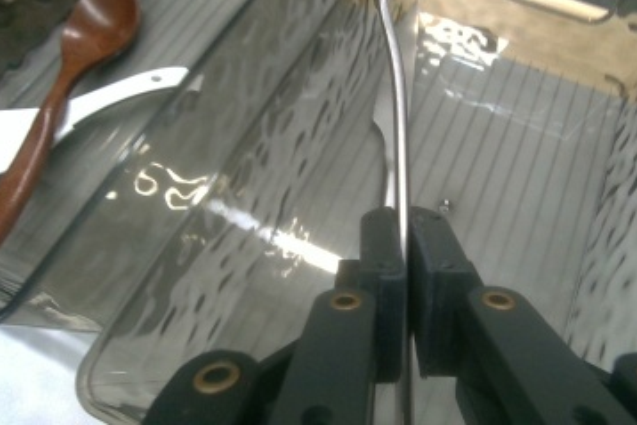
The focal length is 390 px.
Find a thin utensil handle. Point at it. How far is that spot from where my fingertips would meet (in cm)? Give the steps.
Where the fingertips would meet: pixel (396, 234), depth: about 11.2 cm
Thin utensil handle: pixel (16, 184), depth: about 18.5 cm
Ahead = object depth - fingertip depth = 18.5 - 11.2 = 7.3 cm
Right of the fingertips: about -17.7 cm
Down from the fingertips: about -2.0 cm
Distance = sqrt(ahead^2 + right^2 + down^2) = sqrt(7.3^2 + (-17.7)^2 + (-2.0)^2) = 19.3 cm
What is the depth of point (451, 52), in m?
0.244
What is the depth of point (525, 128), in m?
0.225
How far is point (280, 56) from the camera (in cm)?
19.7
